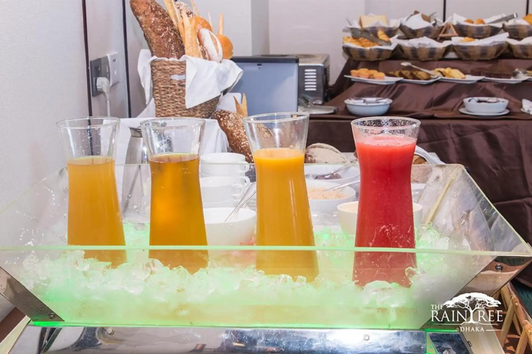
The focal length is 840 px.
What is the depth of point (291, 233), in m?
1.251
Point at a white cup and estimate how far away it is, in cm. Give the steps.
Location: (352, 215)
Edge pixels: (338, 217), (422, 213)
Apparent size = sqrt((422 - 338)^2 + (217 - 213)^2) = 84 px
Actual size: about 14.2 cm
Depth = focal length * actual size / apparent size = 840 * 14.2 / 84 = 142.0 cm
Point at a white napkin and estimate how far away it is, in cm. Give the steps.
Location: (194, 77)
Edge pixels: (138, 72), (239, 79)
Apparent size = sqrt((239 - 138)^2 + (79 - 72)^2) = 101 px
Actual size: about 25.2 cm
Depth = focal length * actual size / apparent size = 840 * 25.2 / 101 = 209.6 cm
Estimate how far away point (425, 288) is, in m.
1.197
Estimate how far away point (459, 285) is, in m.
1.198
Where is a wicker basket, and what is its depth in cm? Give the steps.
Location: (175, 92)
Edge pixels: (151, 62), (198, 117)
Apparent size = sqrt((198 - 151)^2 + (117 - 62)^2) = 72 px
Actual size: about 18.0 cm
Depth = focal length * actual size / apparent size = 840 * 18.0 / 72 = 210.0 cm
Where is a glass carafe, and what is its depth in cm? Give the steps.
Location: (385, 198)
Edge pixels: (385, 116), (385, 281)
Apparent size = 281 - 116 = 165 px
Actual size: about 24.6 cm
Depth = focal length * actual size / apparent size = 840 * 24.6 / 165 = 125.2 cm
